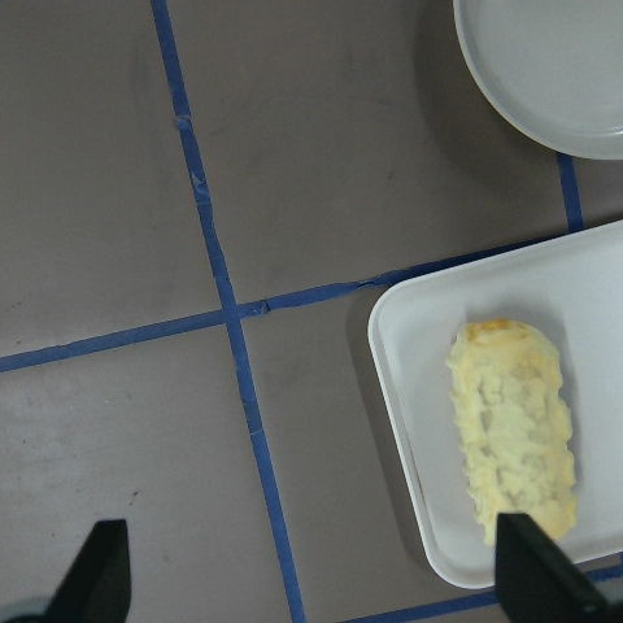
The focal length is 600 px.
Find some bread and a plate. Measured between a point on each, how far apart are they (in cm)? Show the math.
Bread: pixel (510, 409), depth ≈ 37.2 cm
Plate: pixel (596, 288), depth ≈ 40.3 cm
Offset across the image ≈ 10.3 cm
Depth offset = 40.3 - 37.2 = 3.1 cm
Straight-line distance = √(offset across the image² + depth offset²) = √(10.3² + 3.1²) = 10.8 cm
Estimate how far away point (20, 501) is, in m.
0.43
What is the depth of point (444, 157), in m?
0.40
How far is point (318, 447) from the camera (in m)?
0.42
